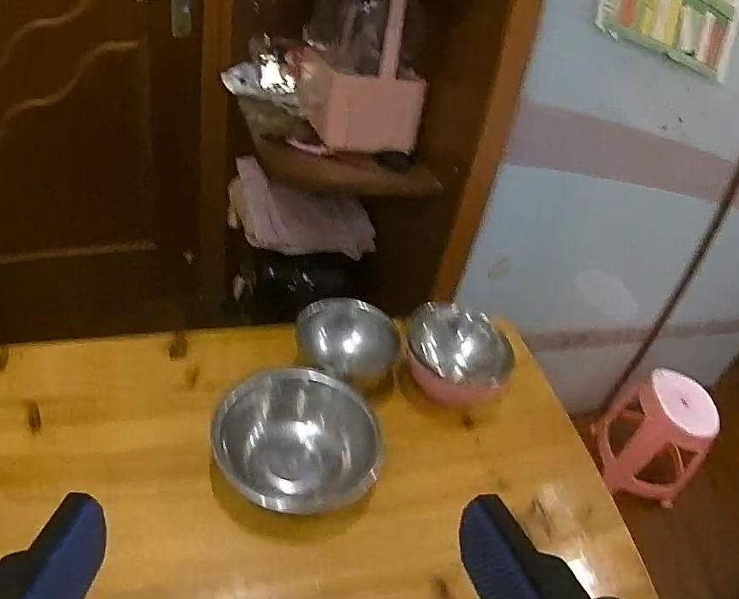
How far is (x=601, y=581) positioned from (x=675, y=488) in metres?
1.136

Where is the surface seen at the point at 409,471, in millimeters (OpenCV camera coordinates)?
(42, 167, 500)

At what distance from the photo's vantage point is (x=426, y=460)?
0.515 m

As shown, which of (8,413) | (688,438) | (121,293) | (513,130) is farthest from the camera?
(121,293)

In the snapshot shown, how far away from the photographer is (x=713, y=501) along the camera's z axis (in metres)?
1.398

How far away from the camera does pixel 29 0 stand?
0.905m

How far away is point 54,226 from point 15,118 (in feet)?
1.161

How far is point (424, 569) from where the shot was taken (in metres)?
0.421

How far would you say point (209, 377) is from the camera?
0.541m

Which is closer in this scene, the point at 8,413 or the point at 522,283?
the point at 8,413

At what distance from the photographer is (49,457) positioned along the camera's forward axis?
41.8cm

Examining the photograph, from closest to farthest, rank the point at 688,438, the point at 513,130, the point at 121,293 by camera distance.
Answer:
the point at 513,130, the point at 688,438, the point at 121,293

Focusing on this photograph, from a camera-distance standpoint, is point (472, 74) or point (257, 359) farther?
point (472, 74)

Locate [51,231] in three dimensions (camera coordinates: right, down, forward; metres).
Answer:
(-0.893, -0.219, 1.309)

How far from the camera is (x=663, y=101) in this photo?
33.98 inches

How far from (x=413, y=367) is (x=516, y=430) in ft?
0.478

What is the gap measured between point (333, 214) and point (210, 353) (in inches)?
27.17

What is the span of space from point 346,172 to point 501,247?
324 mm

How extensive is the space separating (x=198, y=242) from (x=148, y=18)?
2.258 feet

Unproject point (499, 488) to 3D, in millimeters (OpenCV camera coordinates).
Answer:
(138, 187, 505)

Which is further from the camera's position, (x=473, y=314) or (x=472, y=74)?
(x=472, y=74)

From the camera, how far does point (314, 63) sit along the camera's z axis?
0.948 metres

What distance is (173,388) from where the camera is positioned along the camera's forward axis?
519 mm
